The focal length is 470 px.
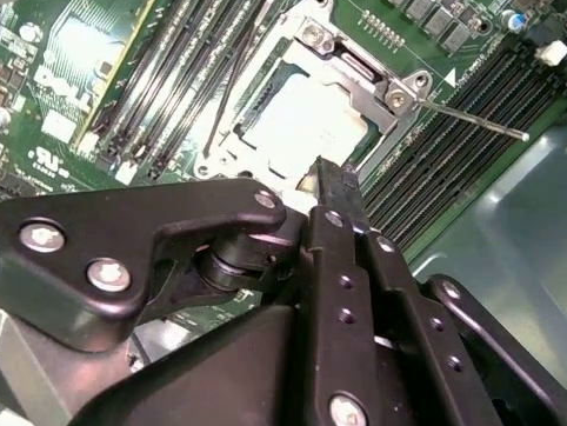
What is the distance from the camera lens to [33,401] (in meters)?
0.066

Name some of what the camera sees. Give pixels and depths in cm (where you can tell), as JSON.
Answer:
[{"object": "locking lever", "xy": [471, 119]}, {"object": "cpu", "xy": [306, 125], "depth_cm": 20.8}, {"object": "darker rod", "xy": [226, 92], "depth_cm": 20.8}]

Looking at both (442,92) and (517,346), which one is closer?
(517,346)

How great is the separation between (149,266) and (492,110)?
18.5cm

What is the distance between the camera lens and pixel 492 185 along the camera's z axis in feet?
0.749

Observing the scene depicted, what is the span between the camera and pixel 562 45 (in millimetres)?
179

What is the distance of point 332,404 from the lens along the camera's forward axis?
6.3 centimetres

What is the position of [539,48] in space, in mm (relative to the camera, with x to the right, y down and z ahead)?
(102, -65, 183)

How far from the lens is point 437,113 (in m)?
0.212

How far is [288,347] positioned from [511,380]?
0.175 ft

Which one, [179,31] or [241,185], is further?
[179,31]

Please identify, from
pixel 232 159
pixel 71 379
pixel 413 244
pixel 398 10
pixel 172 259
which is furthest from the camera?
pixel 413 244

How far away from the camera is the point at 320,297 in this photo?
0.084m

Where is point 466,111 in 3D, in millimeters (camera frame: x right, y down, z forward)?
(83, -46, 210)

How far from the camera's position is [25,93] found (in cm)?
21.2

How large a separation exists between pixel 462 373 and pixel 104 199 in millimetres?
72

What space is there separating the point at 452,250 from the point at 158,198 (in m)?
0.177

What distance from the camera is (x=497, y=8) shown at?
0.190 m
